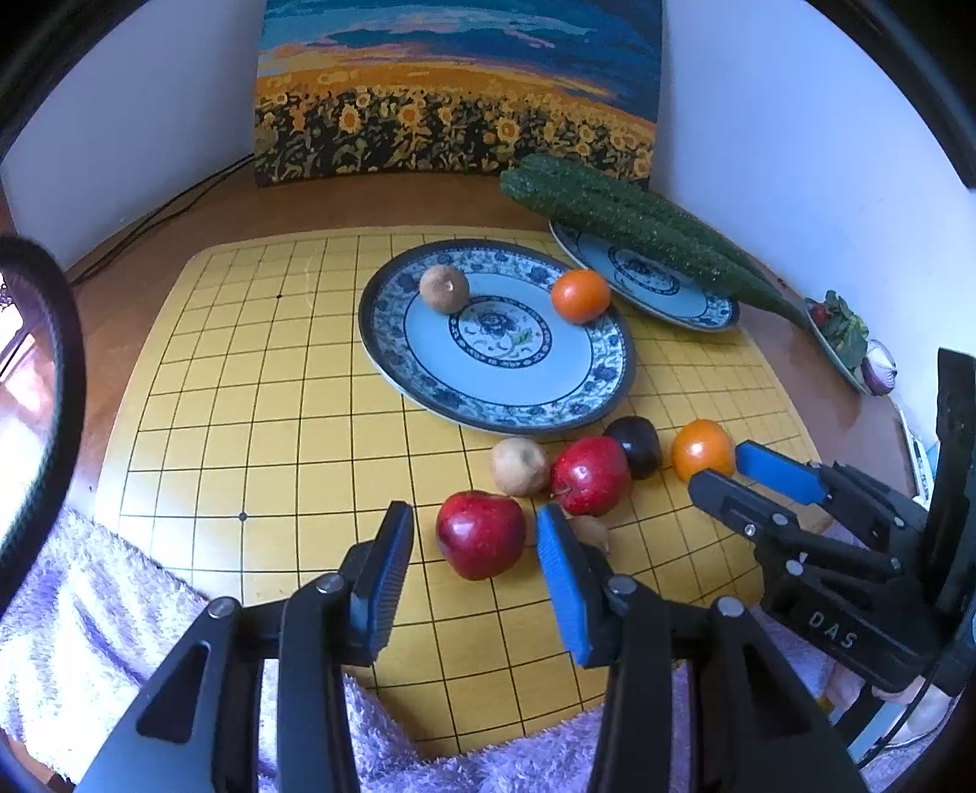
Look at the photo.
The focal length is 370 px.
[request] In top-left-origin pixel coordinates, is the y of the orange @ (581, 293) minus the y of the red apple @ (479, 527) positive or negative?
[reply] Negative.
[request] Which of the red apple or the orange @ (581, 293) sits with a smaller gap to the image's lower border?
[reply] The red apple.
